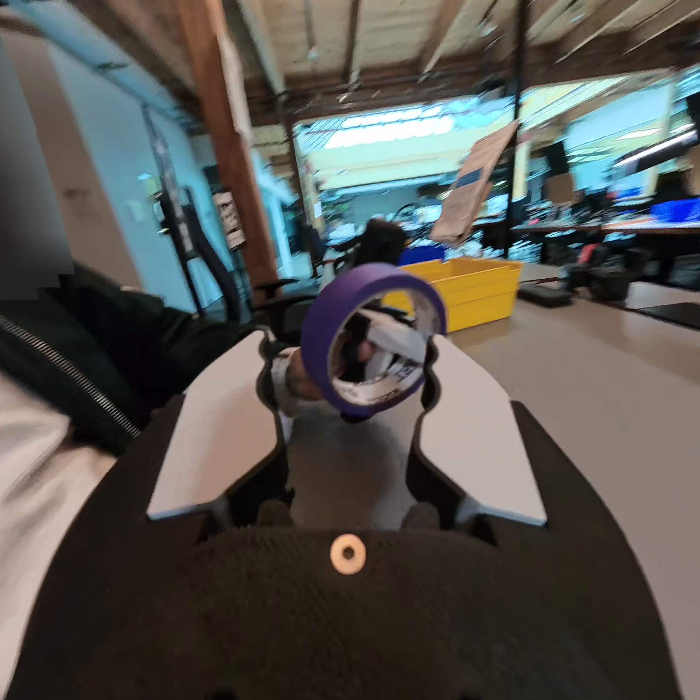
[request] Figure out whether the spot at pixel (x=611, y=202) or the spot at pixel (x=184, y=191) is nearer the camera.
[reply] spot at pixel (x=611, y=202)
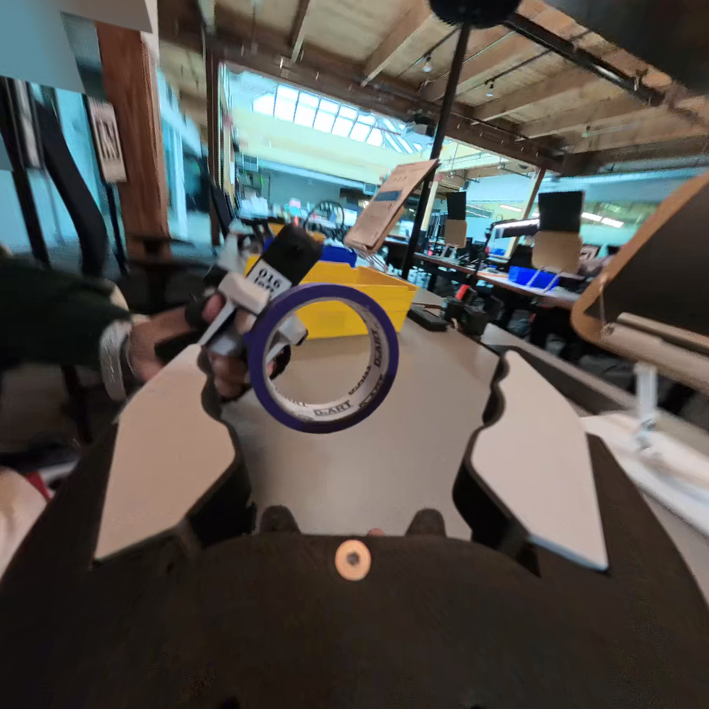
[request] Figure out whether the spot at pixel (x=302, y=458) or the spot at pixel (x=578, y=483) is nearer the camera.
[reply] spot at pixel (x=578, y=483)
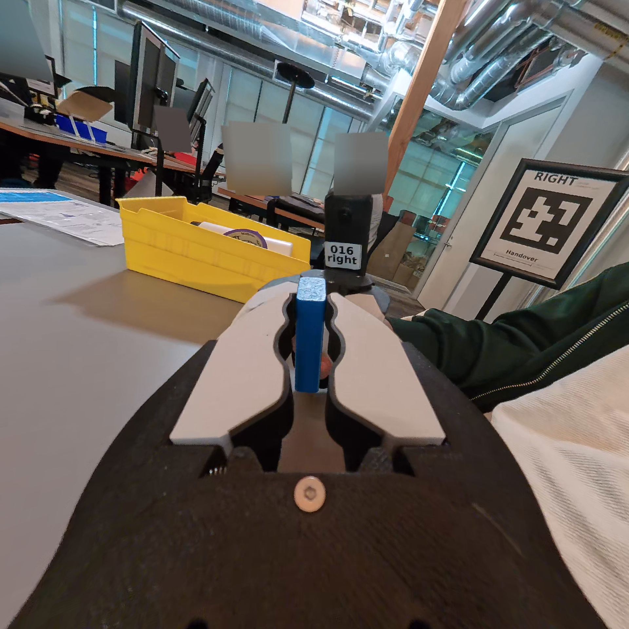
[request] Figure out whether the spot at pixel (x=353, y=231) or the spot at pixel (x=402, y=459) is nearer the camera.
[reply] spot at pixel (x=402, y=459)
